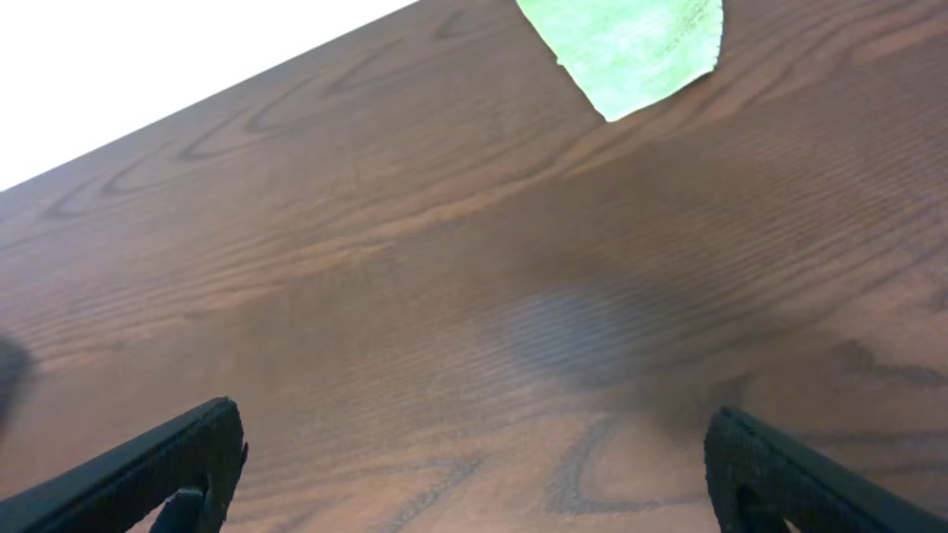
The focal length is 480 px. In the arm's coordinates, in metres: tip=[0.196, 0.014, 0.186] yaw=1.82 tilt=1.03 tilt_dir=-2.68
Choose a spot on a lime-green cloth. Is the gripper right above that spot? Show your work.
Lime-green cloth: at (633, 46)
Spot straight below the gripper: (592, 521)
Offset right in the picture ≈ 0.082 m
Offset up in the picture ≈ 0.360 m
Picture right, in the arm's axes = (cos(yaw), sin(yaw)) = (cos(1.82), sin(1.82)) = (-0.247, 0.969)
Picture up, in the arm's axes = (-sin(yaw), cos(yaw)) = (-0.969, -0.247)
Move = offset right × picture right + offset up × picture up = 0.082 × (-0.247, 0.969) + 0.360 × (-0.969, -0.247) = (-0.369, -0.009) m
Goal = tip + move = (0.196, 0.014) + (-0.369, -0.009) = (-0.173, 0.005) m
Distance to move = √((-0.369)² + (-0.009)²) = 0.369 m
Lined up (within 0.02 m)? 0.369 ≥ 0.02, so no
